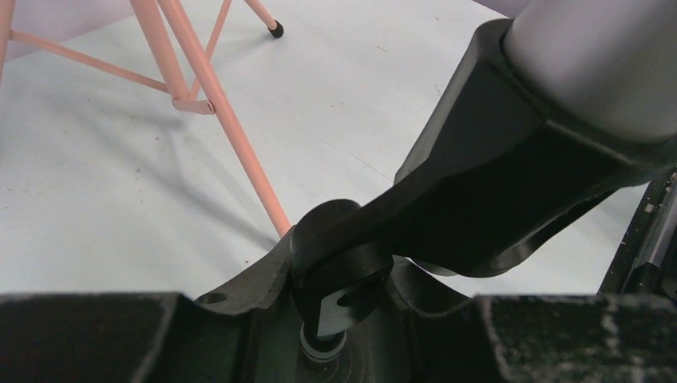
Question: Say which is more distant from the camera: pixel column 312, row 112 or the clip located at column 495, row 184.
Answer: pixel column 312, row 112

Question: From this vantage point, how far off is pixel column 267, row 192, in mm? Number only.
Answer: 286

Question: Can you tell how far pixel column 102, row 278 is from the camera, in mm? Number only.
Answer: 303

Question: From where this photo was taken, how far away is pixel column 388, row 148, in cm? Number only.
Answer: 41

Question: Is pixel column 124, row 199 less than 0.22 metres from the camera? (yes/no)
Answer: no

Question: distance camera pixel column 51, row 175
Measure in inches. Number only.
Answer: 14

